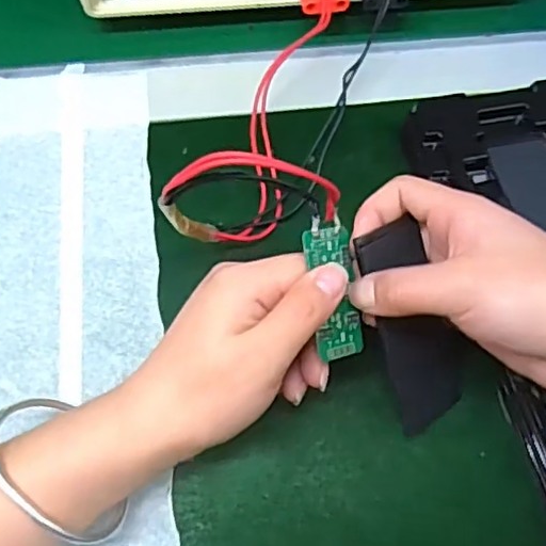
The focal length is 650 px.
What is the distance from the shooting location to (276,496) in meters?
0.297

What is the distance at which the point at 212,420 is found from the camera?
255 mm

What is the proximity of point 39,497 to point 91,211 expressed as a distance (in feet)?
0.536

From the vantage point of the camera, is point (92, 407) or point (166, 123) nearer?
point (92, 407)

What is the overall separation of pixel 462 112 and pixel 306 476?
0.703 ft

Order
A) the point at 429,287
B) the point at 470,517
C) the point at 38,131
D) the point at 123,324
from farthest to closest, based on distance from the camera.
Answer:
the point at 38,131 > the point at 123,324 > the point at 470,517 > the point at 429,287

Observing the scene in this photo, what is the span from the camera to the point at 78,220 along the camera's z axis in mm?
356

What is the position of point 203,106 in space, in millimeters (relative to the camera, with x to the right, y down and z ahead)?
(-43, -102, 392)

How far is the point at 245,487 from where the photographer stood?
29.8 centimetres

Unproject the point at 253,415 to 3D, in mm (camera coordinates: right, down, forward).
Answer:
(-8, 57, 260)

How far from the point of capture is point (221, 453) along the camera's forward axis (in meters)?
0.305

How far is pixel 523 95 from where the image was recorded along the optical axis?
0.372m

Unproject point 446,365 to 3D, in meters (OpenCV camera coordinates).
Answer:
(0.084, 0.045, 0.315)

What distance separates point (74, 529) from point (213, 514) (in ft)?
0.206

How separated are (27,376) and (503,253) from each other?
225mm

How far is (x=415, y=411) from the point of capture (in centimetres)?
30.2

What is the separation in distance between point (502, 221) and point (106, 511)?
0.198 meters

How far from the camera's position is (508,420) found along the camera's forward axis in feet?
1.038

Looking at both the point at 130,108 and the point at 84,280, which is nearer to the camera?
the point at 84,280

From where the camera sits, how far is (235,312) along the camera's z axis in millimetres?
258

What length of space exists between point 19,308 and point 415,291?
201 millimetres

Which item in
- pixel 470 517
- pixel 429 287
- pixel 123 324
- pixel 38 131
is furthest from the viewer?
pixel 38 131

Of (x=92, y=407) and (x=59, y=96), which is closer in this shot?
(x=92, y=407)
